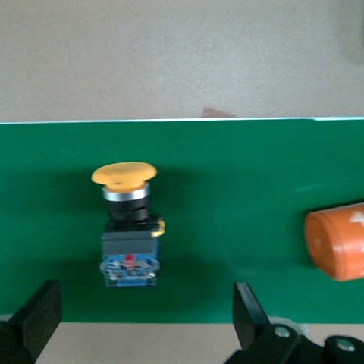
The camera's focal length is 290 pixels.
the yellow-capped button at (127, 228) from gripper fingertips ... 38 mm
